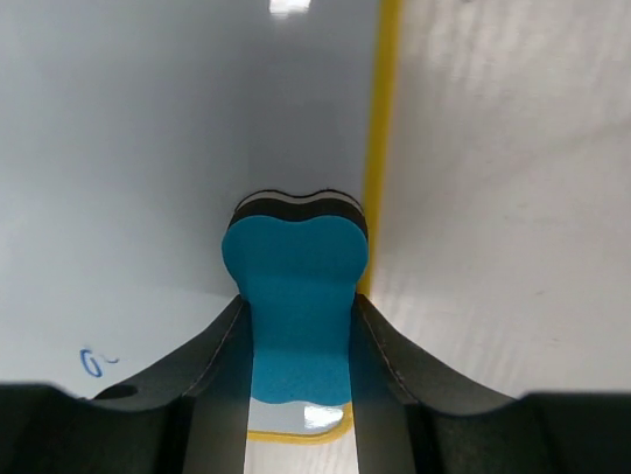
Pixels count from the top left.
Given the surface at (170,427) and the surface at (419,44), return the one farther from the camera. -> the surface at (419,44)
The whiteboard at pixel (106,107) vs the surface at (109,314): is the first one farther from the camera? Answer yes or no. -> no
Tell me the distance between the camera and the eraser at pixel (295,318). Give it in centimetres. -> 13.3 cm
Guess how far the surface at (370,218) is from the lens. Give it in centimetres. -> 14.0 cm
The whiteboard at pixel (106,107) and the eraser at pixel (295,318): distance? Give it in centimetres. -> 8.0 cm
